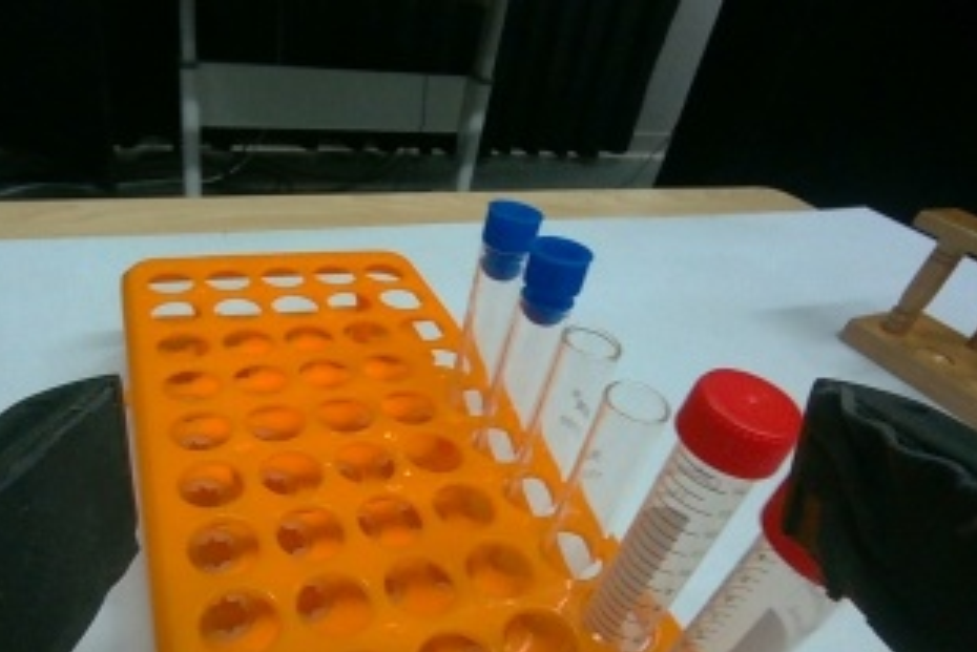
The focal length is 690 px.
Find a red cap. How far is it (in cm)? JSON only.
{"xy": [739, 417], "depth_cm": 12.7}
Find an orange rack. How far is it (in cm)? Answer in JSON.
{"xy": [367, 606], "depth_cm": 16.8}
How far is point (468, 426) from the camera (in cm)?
22.7
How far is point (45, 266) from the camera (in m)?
0.355
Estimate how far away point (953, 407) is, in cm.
37.0
